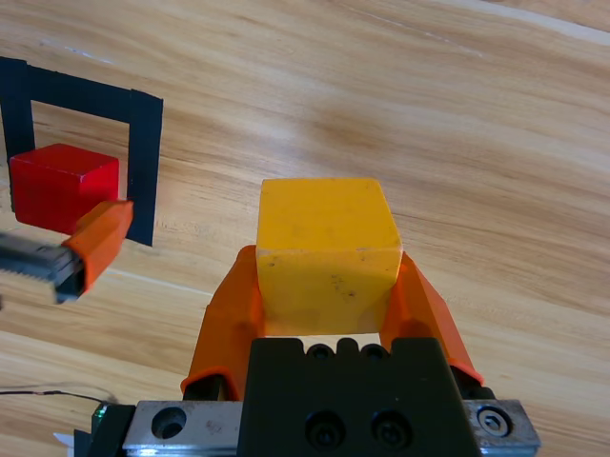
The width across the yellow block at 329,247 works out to 1.6 in.
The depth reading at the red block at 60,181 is 8.0 in.
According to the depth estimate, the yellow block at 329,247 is 4.2 in from the camera.
